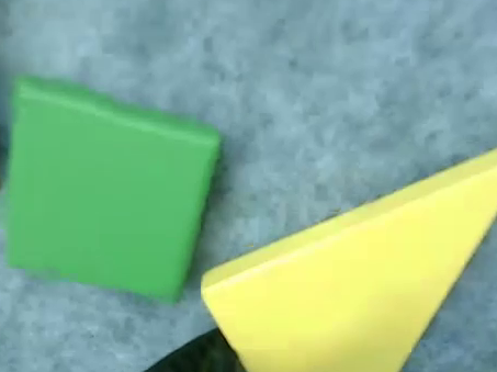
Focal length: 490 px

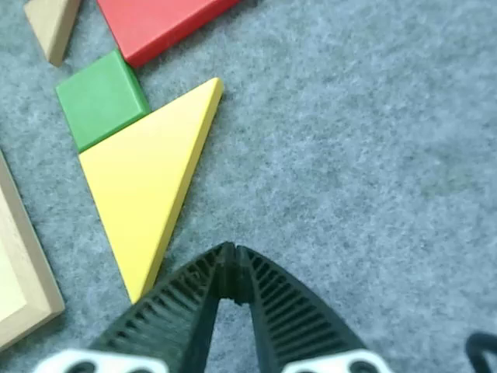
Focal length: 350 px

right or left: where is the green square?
Left.
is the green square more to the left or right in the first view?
Left.
